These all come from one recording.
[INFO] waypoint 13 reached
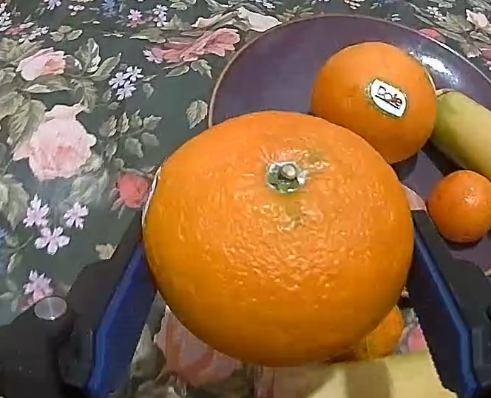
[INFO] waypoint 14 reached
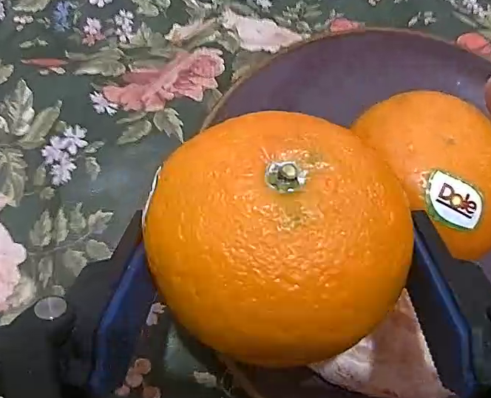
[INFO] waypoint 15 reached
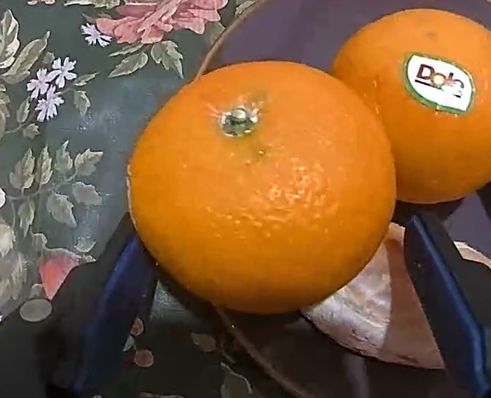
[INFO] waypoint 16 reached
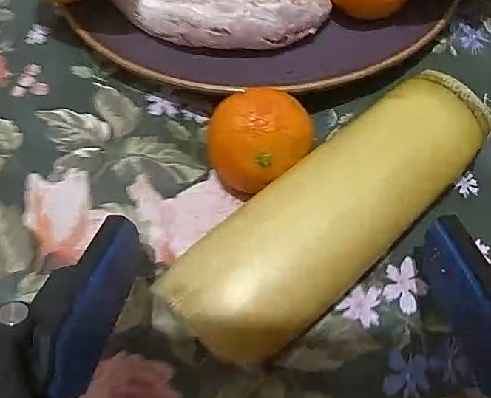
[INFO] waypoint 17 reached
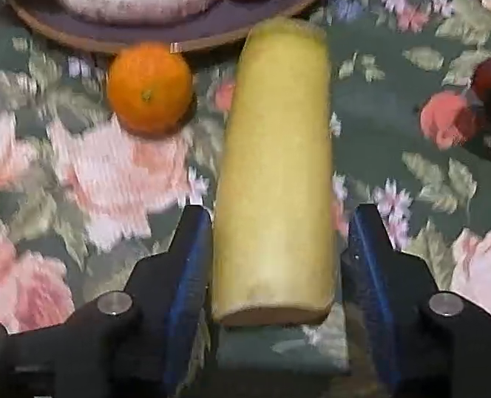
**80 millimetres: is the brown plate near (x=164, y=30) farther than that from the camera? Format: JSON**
{"value": true}

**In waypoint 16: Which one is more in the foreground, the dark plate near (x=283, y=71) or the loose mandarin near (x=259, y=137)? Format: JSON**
{"value": "loose mandarin"}

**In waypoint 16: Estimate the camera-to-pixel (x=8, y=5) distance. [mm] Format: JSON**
{"value_mm": 180}

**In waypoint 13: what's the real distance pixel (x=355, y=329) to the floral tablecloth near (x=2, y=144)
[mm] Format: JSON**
{"value_mm": 201}

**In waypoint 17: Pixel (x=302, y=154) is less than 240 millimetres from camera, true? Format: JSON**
{"value": true}

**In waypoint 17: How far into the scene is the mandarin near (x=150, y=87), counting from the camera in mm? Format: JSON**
{"value_mm": 158}

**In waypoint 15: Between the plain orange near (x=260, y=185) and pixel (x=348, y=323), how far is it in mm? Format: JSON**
{"value_mm": 58}

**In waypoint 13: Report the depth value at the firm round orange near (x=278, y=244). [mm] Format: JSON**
{"value_mm": 84}

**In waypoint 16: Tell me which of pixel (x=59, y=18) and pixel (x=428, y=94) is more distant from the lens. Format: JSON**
{"value": "pixel (x=59, y=18)"}

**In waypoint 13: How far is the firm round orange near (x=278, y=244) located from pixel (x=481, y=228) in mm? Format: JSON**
{"value_mm": 158}

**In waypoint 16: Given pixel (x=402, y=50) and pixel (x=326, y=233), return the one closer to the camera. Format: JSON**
{"value": "pixel (x=326, y=233)"}

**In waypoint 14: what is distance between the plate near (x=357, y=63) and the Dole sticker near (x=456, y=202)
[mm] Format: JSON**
{"value_mm": 100}

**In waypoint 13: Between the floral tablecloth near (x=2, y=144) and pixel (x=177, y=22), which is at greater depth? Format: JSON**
{"value": "pixel (x=177, y=22)"}

